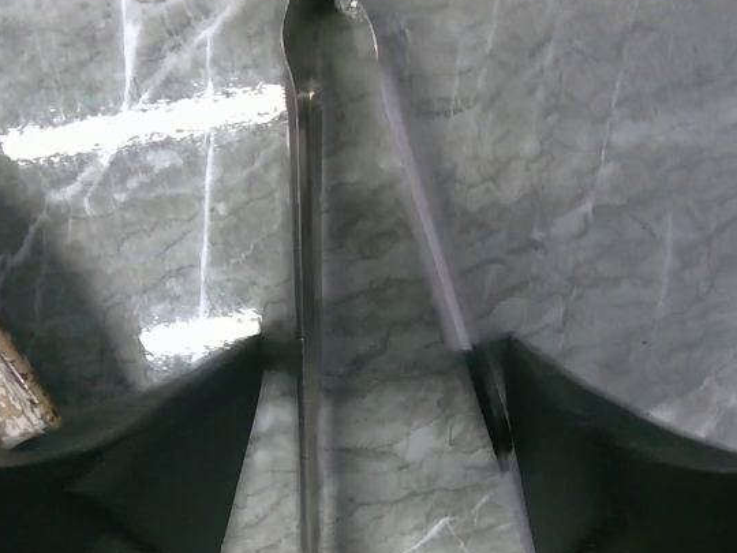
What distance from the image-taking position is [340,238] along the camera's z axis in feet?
0.468

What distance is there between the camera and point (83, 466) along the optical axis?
0.222 feet

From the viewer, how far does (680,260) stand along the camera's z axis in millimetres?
138

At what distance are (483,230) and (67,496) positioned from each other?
0.107m

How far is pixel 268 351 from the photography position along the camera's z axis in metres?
0.154

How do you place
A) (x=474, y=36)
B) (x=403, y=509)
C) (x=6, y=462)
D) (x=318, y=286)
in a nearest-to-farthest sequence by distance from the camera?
1. (x=6, y=462)
2. (x=474, y=36)
3. (x=318, y=286)
4. (x=403, y=509)

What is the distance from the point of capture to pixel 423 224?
0.459 feet

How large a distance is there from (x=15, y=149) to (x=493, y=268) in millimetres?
127

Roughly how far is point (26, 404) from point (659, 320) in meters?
0.168

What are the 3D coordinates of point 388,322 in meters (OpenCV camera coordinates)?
(0.006, 0.013, 0.149)

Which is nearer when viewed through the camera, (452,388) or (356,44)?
(356,44)

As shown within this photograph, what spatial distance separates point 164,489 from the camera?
8.7 centimetres

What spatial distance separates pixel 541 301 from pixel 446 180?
4.2 cm

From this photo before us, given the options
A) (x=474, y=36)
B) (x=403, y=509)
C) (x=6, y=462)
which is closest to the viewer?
(x=6, y=462)

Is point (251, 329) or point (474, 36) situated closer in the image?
point (474, 36)

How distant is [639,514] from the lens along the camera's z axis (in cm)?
5.8

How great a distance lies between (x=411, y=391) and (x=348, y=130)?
0.244ft

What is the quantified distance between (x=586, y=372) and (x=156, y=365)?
0.124 m

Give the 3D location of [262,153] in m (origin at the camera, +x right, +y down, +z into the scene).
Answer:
(-0.027, -0.031, 0.138)

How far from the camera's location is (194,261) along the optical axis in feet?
0.484

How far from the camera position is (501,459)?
0.159 m

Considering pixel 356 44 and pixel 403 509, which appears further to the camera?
pixel 403 509

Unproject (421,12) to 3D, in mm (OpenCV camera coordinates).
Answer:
(12, -62, 125)
